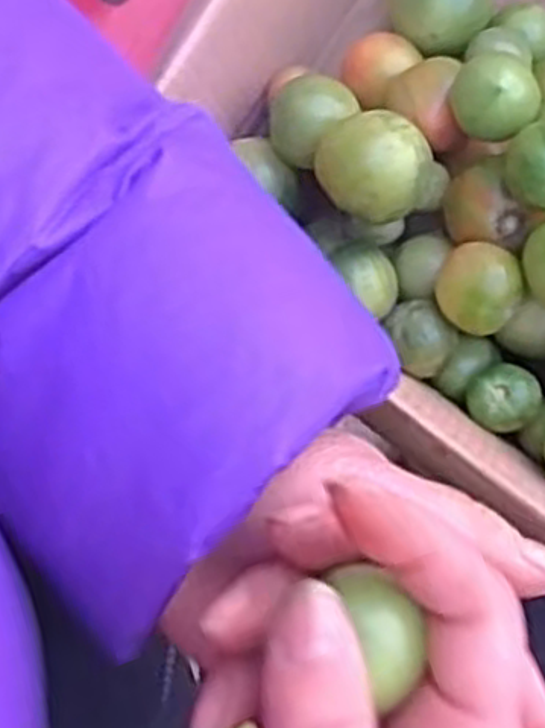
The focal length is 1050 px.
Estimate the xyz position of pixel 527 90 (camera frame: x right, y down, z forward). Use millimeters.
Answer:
(122, -131, 484)

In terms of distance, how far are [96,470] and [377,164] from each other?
255 mm

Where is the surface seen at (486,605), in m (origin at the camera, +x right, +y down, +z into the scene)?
(0.048, 0.053, 0.239)

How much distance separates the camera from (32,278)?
28.5 centimetres

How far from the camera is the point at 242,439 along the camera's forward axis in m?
0.26

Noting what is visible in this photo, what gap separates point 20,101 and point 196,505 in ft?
0.41

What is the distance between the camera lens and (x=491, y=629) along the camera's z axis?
0.24 metres

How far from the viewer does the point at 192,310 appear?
275mm

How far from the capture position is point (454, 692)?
0.24 meters

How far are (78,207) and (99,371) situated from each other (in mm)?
48

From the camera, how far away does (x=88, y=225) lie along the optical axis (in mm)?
287

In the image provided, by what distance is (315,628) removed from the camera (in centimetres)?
23.3

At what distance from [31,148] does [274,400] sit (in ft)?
0.32

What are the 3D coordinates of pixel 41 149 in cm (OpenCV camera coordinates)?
(-6.4, -6.0, 29.0)

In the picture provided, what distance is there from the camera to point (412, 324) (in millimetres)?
497

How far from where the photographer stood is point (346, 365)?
27.9cm

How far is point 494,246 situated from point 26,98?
259 millimetres
